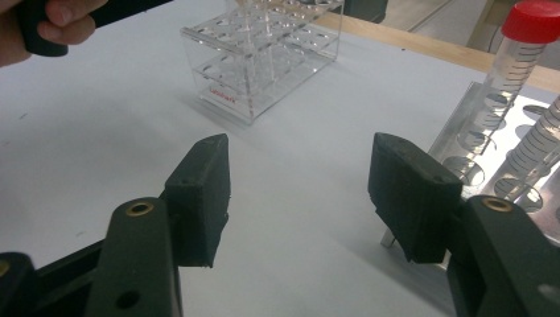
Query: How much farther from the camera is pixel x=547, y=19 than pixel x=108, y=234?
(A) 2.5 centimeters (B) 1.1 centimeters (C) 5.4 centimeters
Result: (C) 5.4 centimeters
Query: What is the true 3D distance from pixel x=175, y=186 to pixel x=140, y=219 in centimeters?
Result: 1.1 centimeters
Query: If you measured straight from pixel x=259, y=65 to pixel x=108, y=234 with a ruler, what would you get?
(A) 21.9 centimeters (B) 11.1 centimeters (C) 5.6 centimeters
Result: (A) 21.9 centimeters
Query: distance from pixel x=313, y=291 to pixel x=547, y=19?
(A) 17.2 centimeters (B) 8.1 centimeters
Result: (A) 17.2 centimeters
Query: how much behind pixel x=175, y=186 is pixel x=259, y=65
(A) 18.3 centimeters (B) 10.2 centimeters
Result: (A) 18.3 centimeters
